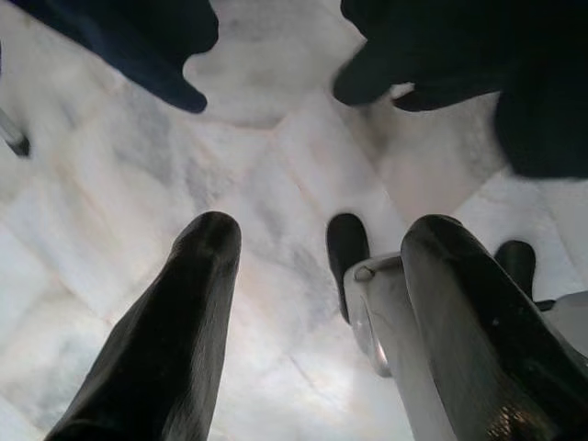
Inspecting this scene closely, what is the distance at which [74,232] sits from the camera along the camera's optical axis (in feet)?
2.109

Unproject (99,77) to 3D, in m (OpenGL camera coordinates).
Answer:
(-0.330, 0.245, -0.615)

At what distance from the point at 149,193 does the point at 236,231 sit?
22.89 inches

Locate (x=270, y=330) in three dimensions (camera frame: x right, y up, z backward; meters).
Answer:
(-0.045, -0.184, -0.639)

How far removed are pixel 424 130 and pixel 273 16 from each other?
30.8 centimetres

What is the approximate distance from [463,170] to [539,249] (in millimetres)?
181

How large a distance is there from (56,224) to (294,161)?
431mm

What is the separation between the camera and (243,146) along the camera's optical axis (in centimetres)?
61.6

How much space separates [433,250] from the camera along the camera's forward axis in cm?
8.4

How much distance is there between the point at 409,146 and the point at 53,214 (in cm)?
61.9

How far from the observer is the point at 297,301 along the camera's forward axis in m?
0.633

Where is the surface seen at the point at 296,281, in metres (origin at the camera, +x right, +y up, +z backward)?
(0.000, -0.099, -0.630)

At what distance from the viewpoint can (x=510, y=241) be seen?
0.604m

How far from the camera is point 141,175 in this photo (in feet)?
2.057

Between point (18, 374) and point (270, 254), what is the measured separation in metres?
0.515

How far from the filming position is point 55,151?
0.630m

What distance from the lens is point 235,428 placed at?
2.153 ft

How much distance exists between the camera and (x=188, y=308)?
0.063 m
